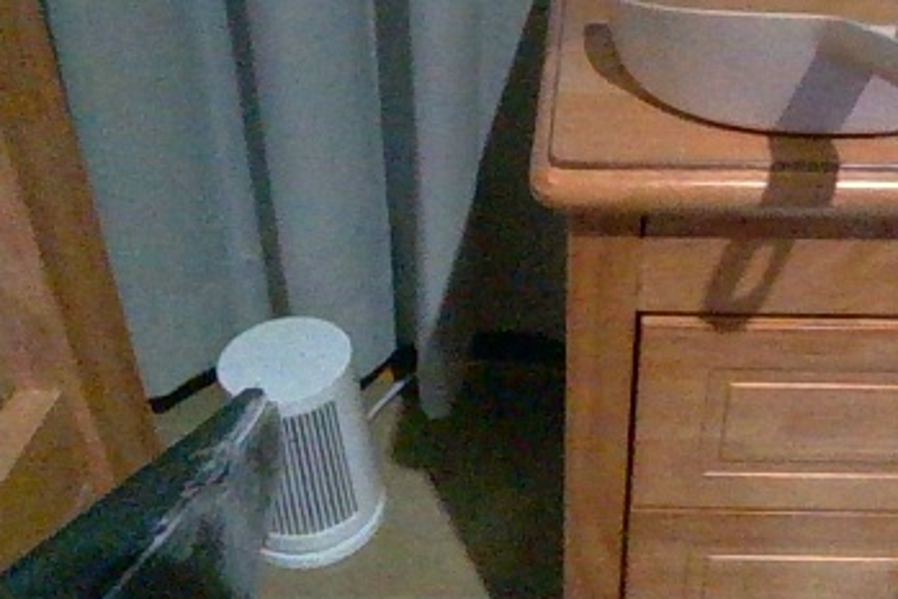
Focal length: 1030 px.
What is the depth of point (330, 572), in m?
0.871
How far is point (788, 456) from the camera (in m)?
0.598
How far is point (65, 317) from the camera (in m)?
0.450
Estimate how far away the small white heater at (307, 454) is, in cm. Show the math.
Physical size ~ 21.5 cm
Edge pixels: (273, 320), (334, 559)
Size in pixels = sqrt((334 - 273)**2 + (559 - 320)**2) = 247 px
Depth = focal length * physical size / size in pixels = 1030 * 21.5 / 247 = 89.7 cm
